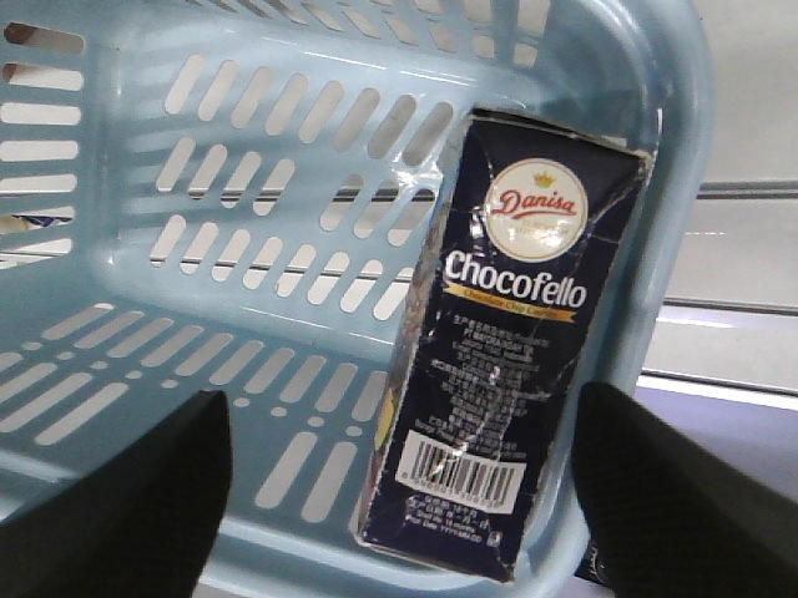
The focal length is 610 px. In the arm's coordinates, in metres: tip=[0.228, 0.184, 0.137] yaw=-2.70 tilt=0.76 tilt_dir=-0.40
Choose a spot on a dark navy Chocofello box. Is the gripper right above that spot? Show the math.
Dark navy Chocofello box: pixel (511, 361)
Going straight down, the gripper lands at: (457, 427)
Offset right in the picture ≈ 0.014 m
Offset up in the picture ≈ 0.016 m
Picture right, in the arm's axes = (cos(yaw), sin(yaw)) = (cos(-2.70), sin(-2.70)) = (-0.904, -0.427)
Picture up, in the arm's axes = (-sin(yaw), cos(yaw)) = (0.427, -0.904)
Move = offset right × picture right + offset up × picture up = 0.014 × (-0.904, -0.427) + 0.016 × (0.427, -0.904) = (-0.006, -0.020) m
Goal = tip + move = (0.228, 0.184) + (-0.006, -0.020) = (0.222, 0.164) m
Distance to move = √((-0.006)² + (-0.020)²) = 0.021 m
Lined up (within 0.02 m)? 0.021 ≥ 0.02, so no
